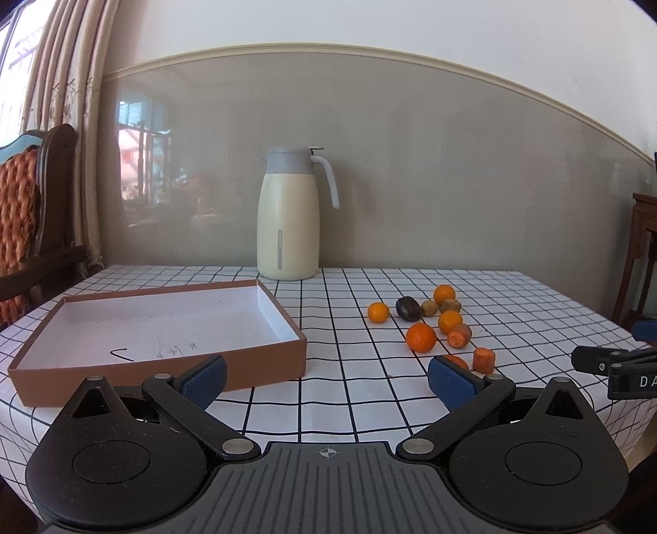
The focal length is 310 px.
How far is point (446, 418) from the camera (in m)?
0.071
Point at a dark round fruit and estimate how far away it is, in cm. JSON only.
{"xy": [409, 310], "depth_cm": 45.3}
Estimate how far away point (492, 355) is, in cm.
31.8
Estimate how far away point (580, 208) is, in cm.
76.5
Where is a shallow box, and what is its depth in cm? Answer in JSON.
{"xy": [124, 336], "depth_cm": 35.2}
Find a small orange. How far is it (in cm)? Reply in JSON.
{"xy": [421, 336], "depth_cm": 36.2}
